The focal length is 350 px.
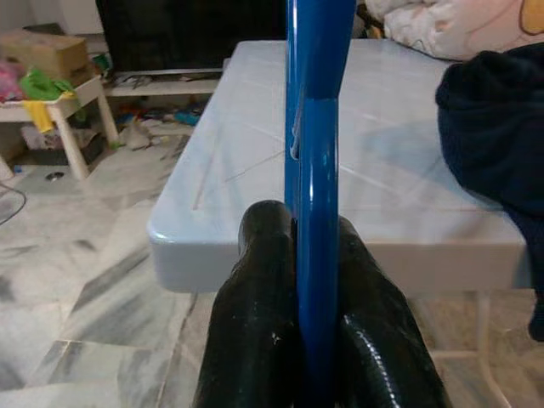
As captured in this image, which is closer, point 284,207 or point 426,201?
point 284,207

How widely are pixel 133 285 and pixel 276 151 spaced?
3.139 ft

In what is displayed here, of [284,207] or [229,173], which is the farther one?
[229,173]

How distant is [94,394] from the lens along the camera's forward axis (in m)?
0.833

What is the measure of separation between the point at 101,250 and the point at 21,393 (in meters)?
0.485

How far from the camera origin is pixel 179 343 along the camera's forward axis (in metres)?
0.930

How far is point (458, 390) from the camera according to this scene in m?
0.815

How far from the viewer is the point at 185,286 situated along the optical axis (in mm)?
209

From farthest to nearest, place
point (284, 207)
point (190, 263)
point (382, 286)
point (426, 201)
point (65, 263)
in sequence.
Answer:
point (65, 263) > point (426, 201) > point (190, 263) > point (284, 207) > point (382, 286)

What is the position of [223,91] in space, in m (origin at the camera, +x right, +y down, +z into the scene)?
(-0.072, -0.154, 0.478)

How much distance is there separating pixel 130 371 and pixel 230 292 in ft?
3.211

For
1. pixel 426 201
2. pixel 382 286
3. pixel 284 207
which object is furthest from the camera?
pixel 426 201

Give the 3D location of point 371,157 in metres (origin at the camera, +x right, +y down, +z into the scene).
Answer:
(0.082, -0.039, 0.296)

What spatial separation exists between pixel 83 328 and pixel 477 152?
1.079m

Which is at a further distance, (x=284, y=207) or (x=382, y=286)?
(x=284, y=207)

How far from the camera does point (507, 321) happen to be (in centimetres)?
95.4

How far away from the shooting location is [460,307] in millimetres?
993

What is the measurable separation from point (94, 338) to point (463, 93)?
105.0 centimetres

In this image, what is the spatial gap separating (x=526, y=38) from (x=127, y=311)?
1112 mm

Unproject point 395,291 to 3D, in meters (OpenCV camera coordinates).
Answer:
(0.023, 0.017, 0.066)

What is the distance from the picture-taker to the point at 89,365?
889 millimetres

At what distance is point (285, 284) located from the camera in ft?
0.205

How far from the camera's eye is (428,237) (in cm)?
20.5
